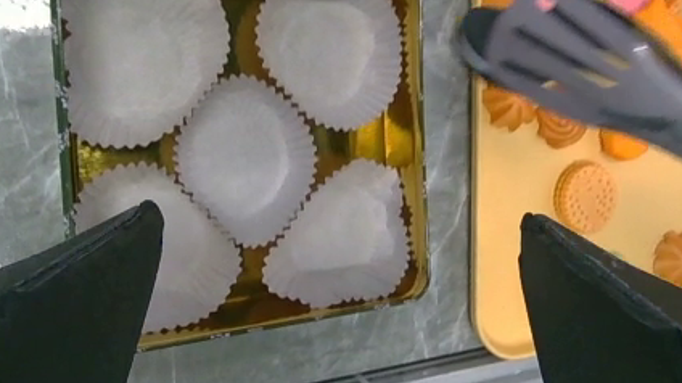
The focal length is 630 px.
Input: Relative to the orange cookie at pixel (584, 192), which way, right or left in the camera view, is the gripper's sideways misalignment?
A: right
B: left
Output: B
Input: To look directly at the yellow tray at pixel (663, 193), should a person facing the camera head-on turn right or left?
A: left
B: right
Output: A
